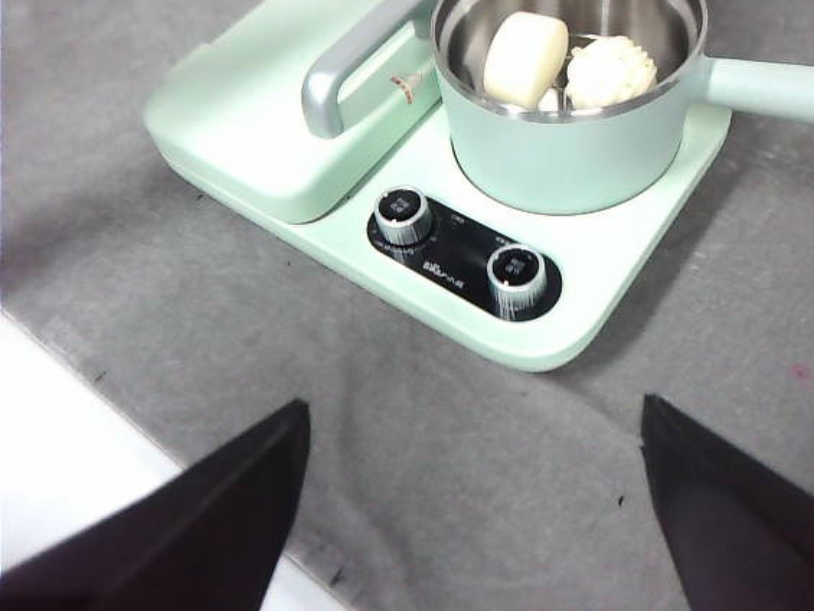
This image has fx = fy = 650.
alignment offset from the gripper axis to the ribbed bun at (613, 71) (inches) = right by 3.1 and up by 1.6
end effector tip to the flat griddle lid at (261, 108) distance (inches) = 14.5
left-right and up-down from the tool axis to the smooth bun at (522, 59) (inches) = right by 1.2 and up by 1.8
